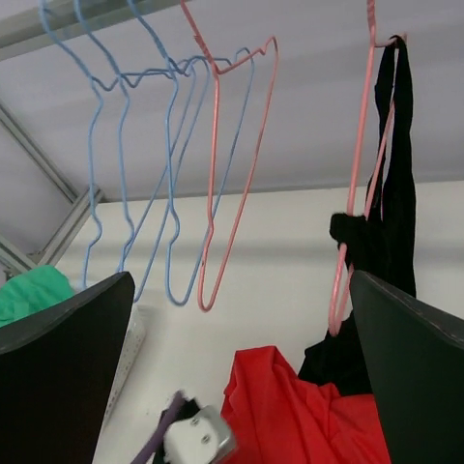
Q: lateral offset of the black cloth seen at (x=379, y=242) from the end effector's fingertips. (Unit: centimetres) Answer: Right: 11.0 centimetres.
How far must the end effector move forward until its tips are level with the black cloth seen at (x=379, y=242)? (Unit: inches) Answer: 4.2 inches.
